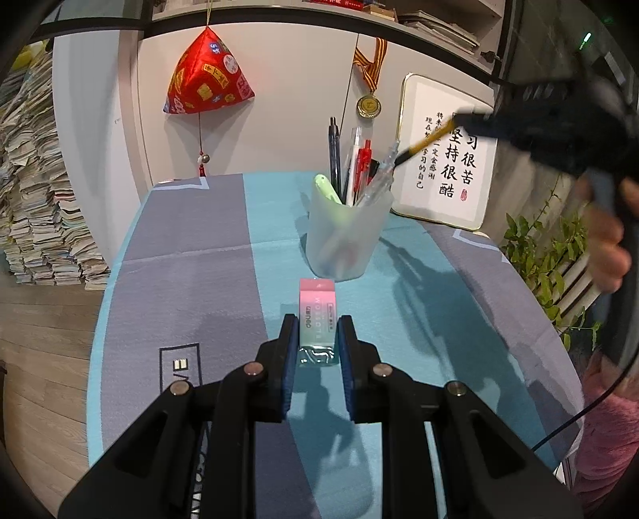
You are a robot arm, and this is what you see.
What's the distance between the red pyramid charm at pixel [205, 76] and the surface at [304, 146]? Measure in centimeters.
The direct distance between the red pyramid charm at pixel [205, 76] and the surface at [304, 146] works out to 33.4 cm.
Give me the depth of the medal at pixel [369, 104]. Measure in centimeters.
The camera is separated from the medal at pixel [369, 104] by 52.3 cm.
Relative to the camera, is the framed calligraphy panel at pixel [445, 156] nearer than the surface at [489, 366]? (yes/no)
no
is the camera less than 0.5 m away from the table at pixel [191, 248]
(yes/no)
yes
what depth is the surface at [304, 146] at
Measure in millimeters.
Along the camera's viewing axis, the surface at [304, 146] is 591 mm out.
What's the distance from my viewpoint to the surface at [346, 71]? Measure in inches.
From the viewpoint of this photo, the surface at [346, 71] is 18.1 in away.
